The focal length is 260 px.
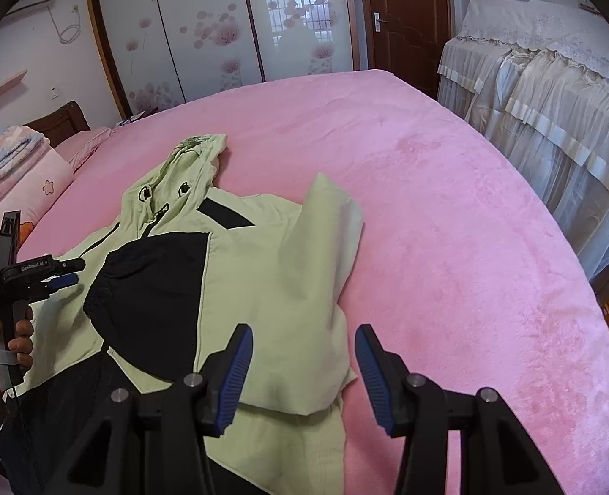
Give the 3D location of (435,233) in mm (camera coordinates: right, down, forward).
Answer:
(158, -19, 285)

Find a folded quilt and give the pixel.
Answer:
(11, 170)

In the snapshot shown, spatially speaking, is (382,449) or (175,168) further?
(175,168)

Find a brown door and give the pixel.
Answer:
(404,22)

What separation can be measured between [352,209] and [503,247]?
0.674ft

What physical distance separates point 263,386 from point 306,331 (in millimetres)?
58

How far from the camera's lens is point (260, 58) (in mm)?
1580

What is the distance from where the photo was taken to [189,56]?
1.51 metres

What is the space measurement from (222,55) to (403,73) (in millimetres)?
1743

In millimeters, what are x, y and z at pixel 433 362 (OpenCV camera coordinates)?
(111, 96, 185)

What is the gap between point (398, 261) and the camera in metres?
0.26

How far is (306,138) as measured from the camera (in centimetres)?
52.4

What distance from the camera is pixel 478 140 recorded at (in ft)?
1.46

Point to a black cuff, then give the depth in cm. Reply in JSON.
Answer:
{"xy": [151, 293], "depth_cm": 27.3}

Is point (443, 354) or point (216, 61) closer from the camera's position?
point (443, 354)

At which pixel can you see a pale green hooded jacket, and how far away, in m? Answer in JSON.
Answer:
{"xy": [260, 276], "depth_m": 0.274}

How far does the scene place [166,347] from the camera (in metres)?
0.22

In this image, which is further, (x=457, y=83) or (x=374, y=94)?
(x=457, y=83)

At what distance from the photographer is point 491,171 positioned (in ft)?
1.19

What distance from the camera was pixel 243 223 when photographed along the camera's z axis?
0.34 metres

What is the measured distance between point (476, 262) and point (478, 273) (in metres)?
0.02

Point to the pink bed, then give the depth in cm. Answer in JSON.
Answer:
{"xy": [451, 225], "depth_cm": 29.1}
